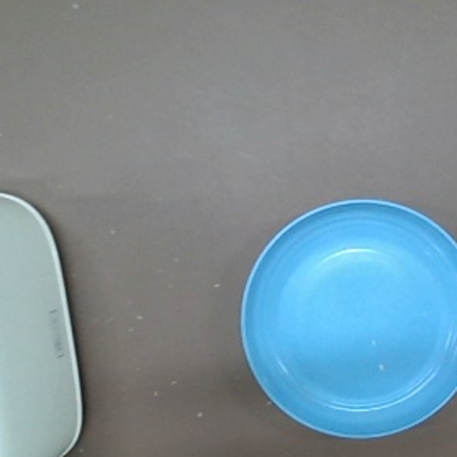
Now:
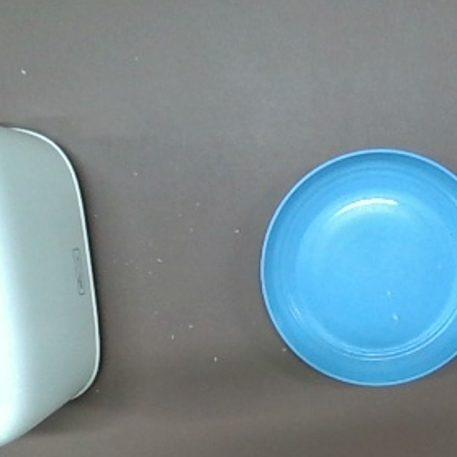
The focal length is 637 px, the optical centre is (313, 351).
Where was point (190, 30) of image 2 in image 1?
[163, 87]
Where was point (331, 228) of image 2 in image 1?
[312, 279]
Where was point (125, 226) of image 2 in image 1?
[104, 284]
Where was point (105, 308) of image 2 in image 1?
[87, 367]
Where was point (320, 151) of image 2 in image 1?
[298, 202]
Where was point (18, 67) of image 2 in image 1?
out of view
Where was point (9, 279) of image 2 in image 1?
out of view
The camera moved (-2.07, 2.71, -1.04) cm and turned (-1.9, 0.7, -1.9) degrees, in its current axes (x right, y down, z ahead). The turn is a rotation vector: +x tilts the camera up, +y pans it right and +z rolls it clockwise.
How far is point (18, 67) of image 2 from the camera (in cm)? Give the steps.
Same point in image 1: out of view, so can't triangulate
Estimated depth: about 51.5 cm
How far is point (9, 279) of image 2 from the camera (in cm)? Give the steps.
Same point in image 1: out of view, so can't triangulate
Estimated depth: about 40.2 cm
